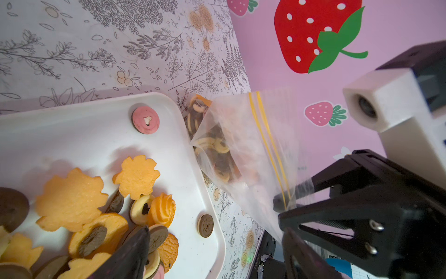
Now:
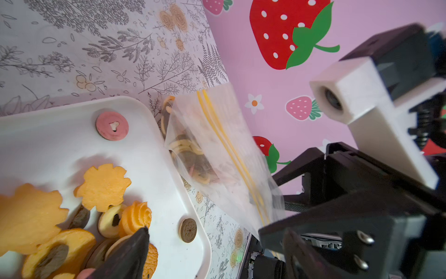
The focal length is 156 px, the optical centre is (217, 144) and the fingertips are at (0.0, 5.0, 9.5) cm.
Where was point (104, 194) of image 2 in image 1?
[137, 183]
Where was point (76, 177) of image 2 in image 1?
[115, 165]
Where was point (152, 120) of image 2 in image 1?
[180, 116]
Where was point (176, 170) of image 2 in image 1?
[198, 167]
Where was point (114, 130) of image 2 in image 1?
[147, 124]
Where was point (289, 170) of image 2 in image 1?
[321, 179]
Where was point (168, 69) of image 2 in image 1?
[194, 68]
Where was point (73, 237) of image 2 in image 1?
[110, 221]
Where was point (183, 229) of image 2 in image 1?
[201, 224]
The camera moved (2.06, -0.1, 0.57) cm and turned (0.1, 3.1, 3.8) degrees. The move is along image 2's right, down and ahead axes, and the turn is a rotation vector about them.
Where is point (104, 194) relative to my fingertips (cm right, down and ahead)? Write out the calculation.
Match in image 1: (137, 183)
Lens distortion: small
Corrected for the turn = (137, 183) rotated by (-0.1, -3.1, -3.8) degrees = (129, 190)
Shift in x = 129 - 104 = 25 px
Pixels from centre = 129 - 217 = -88 px
Depth = (focal length · move right - pixels from centre · move ahead) / shift = (156 · 2.06 - (-88) · 0.57) / 25 = (321.36 - (-50.16)) / 25 = 371.52 / 25 = 14.9 cm
Right of the camera ≈ -10.8 cm
Down from the camera ≈ 4.4 cm
From the fingertips = (right, down, depth) - fingertips = (-10.8, 4.4, 14.9) - (0.0, 5.0, 9.5) = (-10.8, -0.6, 5.4) cm
If I closed now, would that point be between the fingertips? no
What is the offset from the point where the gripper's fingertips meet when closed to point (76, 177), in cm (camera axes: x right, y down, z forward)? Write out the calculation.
Match in image 1: (115, 165)
Lens distortion: small
Corrected for the turn = (115, 165) rotated by (-0.1, -3.1, -3.8) degrees = (104, 173)
Shift in x = 104 - 76 = 28 px
Pixels from centre = 104 - 217 = -113 px
Depth = (focal length · move right - pixels from centre · move ahead) / shift = (156 · 2.06 - (-113) · 0.57) / 28 = (321.36 - (-64.41)) / 28 = 385.77 / 28 = 13.8 cm
Right of the camera ≈ -12.5 cm
Down from the camera ≈ 2.7 cm
From the fingertips = (right, down, depth) - fingertips = (-12.5, 2.7, 13.8) - (0.0, 5.0, 9.5) = (-12.5, -2.3, 4.3) cm
If I closed now, would that point be between the fingertips? no
